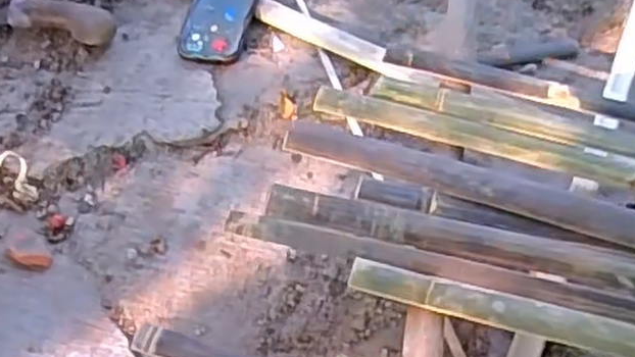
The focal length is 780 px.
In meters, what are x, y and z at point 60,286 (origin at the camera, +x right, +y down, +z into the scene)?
(-0.263, 0.111, 0.783)

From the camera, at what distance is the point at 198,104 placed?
942mm

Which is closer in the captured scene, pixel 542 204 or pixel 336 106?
pixel 542 204

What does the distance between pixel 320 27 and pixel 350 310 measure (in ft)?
1.329

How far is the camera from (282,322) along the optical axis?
2.501ft

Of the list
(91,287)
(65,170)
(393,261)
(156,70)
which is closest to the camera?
(393,261)

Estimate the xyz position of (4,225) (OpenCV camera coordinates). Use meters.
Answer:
(-0.342, 0.052, 0.831)

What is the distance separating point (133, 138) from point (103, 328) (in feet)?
0.826

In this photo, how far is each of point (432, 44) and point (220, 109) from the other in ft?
0.957

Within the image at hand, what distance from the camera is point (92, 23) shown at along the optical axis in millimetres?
999

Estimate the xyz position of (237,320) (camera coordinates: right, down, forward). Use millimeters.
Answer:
(-79, 140, 761)

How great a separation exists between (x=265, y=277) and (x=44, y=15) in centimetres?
49.4

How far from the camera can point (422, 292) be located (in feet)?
2.205

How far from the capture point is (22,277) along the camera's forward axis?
78.5 cm

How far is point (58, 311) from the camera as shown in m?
0.760

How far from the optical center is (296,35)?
1016mm

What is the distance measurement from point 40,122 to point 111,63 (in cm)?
12.7

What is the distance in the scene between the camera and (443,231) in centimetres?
69.8

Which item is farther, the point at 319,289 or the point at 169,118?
the point at 169,118

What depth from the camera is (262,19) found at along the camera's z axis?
3.404 feet

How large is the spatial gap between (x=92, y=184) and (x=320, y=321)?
1.019 ft

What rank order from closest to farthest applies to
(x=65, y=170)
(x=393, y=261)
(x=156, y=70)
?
(x=393, y=261) < (x=65, y=170) < (x=156, y=70)
